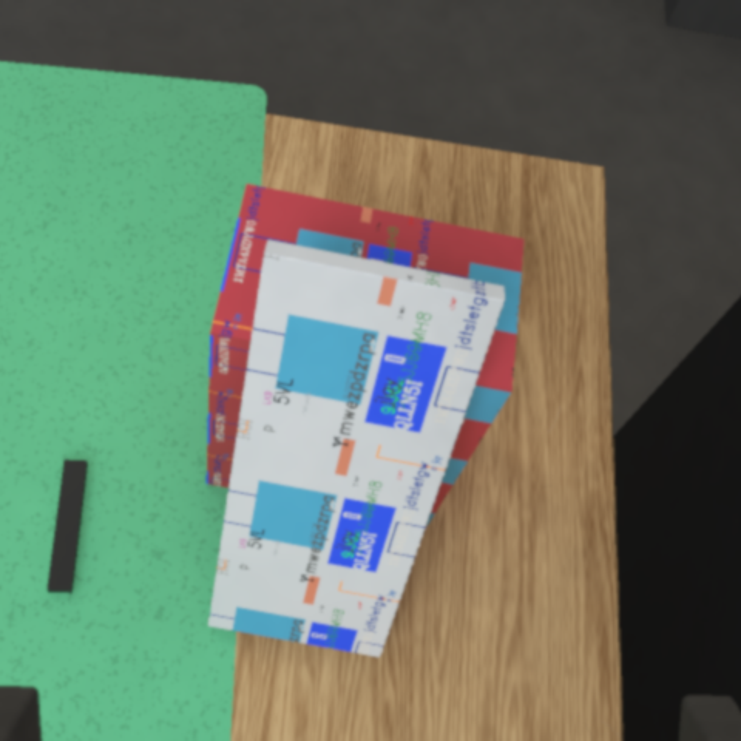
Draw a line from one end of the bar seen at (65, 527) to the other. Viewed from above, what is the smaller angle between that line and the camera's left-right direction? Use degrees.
approx. 89 degrees

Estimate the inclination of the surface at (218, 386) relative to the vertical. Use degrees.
approx. 0 degrees

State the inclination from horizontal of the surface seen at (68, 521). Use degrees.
approx. 0 degrees

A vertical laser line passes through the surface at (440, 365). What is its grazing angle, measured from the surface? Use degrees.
approx. 22 degrees

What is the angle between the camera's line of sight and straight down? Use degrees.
approx. 28 degrees

